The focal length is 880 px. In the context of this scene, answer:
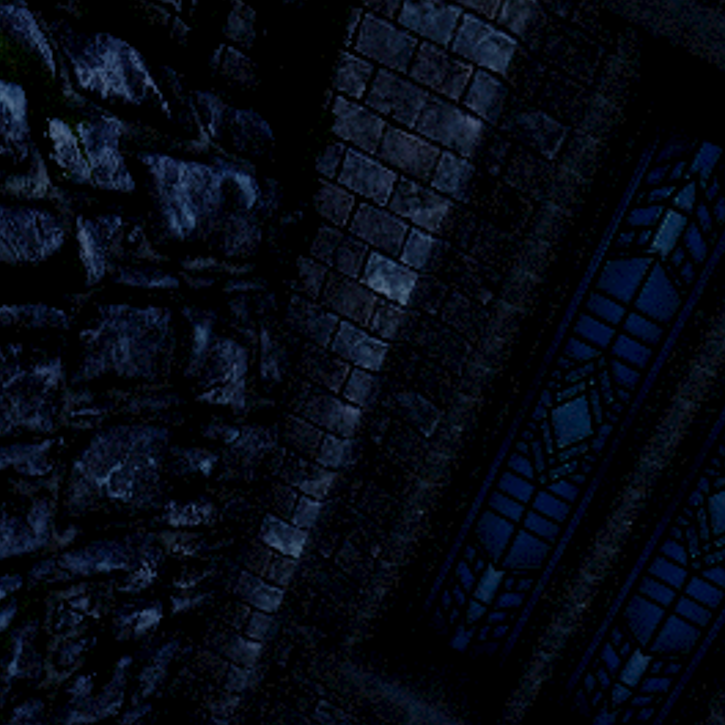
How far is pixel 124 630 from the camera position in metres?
4.59

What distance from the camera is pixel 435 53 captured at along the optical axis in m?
4.44

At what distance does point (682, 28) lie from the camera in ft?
13.5

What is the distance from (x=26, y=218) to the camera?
3.30 metres

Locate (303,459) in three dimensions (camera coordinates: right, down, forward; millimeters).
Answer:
(-282, 545, 4804)

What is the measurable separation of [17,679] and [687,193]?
389 cm

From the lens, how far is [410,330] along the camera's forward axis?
15.8ft

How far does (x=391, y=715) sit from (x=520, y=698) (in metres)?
0.78

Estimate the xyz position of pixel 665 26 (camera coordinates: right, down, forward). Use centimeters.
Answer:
(138, -146, 414)

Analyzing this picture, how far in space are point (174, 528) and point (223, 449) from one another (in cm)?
48

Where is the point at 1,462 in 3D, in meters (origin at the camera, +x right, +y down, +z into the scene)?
(-1.25, 0.41, 3.51)

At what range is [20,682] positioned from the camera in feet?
13.1

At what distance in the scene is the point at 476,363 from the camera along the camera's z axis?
15.0 feet

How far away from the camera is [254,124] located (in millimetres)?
4693

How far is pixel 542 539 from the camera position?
4909 millimetres

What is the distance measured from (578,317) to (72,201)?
2478mm

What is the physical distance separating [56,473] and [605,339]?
2.73 m
